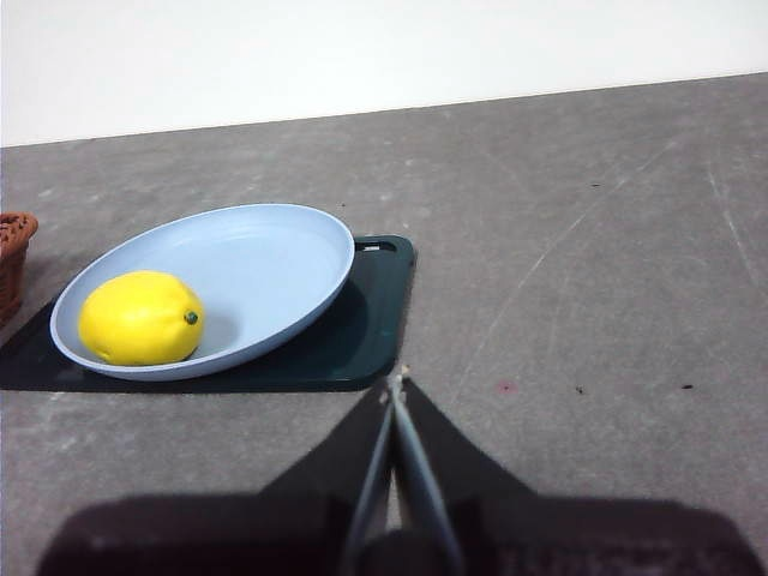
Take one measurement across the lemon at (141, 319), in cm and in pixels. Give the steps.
Real size ≈ 5.5 cm
Opposite edges: (141, 270), (141, 364)
Size in the image = 364 − 270 = 94 px
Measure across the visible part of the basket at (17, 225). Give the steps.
Real size ≈ 7.2 cm
Opposite edges: (19, 212), (19, 307)
Size in the image = 307 − 212 = 95 px
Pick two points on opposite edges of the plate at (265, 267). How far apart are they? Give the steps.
Real size ≈ 18.7 cm
Opposite edges: (55, 343), (353, 243)
Size in the image = √((353 − 55)² + (343 − 243)²) = 314 px
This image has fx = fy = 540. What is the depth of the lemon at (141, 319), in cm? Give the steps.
Distance from the camera = focal length × real size ÷ size in the image = 540 × 5.5 ÷ 94 = 31.6 cm
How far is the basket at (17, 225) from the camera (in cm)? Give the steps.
Distance from the camera = focal length × real size ÷ size in the image = 540 × 7.2 ÷ 95 = 40.9 cm
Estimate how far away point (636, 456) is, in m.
0.247
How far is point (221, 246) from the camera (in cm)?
43.2
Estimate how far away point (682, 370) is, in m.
0.286
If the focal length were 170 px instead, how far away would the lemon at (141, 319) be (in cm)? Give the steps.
Distance from the camera = focal length × real size ÷ size in the image = 170 × 5.5 ÷ 94 = 9.9 cm
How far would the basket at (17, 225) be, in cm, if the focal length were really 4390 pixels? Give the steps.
Distance from the camera = focal length × real size ÷ size in the image = 4390 × 7.2 ÷ 95 = 332.7 cm
